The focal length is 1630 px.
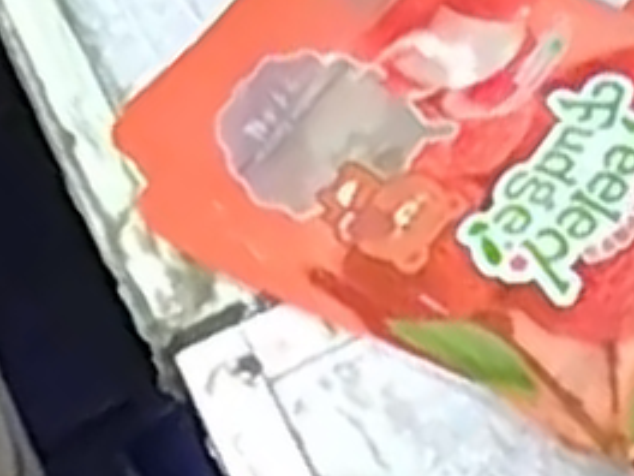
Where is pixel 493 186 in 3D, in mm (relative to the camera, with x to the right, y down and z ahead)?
(64, -19, 593)

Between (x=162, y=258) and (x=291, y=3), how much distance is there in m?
0.11

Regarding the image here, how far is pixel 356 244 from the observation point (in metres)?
0.59

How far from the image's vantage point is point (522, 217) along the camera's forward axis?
1.905 feet

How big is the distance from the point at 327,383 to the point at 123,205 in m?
0.11

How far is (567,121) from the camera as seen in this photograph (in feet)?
1.97

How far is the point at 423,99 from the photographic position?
0.62m

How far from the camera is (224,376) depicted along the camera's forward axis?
0.59 meters

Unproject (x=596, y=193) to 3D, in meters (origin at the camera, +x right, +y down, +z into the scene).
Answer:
(0.100, -0.016, 0.579)

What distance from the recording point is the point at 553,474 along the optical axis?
555mm

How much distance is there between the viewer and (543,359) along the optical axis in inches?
21.50

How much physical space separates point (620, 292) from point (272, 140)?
5.74 inches

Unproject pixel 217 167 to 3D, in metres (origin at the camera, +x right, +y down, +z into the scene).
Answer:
(-0.037, -0.027, 0.612)

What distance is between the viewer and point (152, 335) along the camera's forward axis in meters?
0.60

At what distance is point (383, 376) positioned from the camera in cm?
58.0
